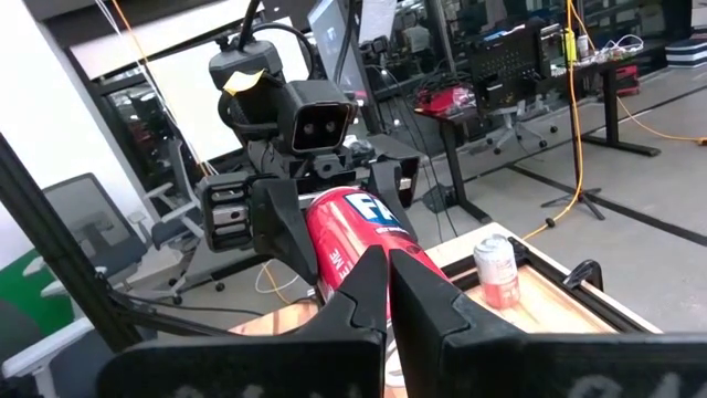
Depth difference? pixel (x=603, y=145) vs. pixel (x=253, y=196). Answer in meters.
2.82 m
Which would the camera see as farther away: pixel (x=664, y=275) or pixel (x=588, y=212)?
pixel (x=588, y=212)
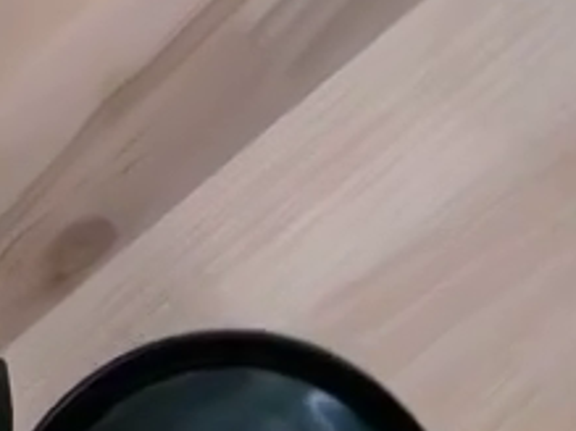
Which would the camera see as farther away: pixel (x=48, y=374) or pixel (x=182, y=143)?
pixel (x=182, y=143)
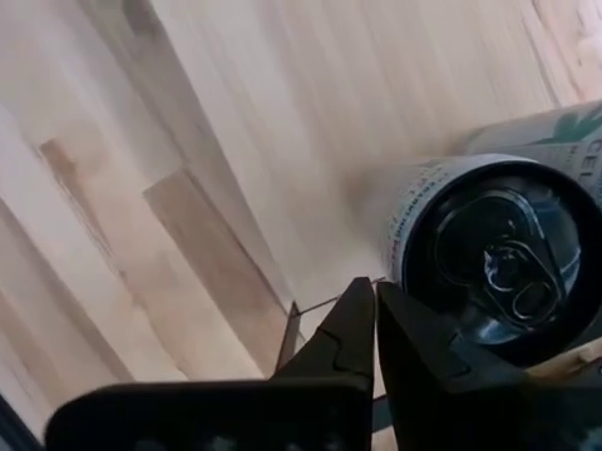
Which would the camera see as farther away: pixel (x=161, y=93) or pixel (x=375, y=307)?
pixel (x=161, y=93)
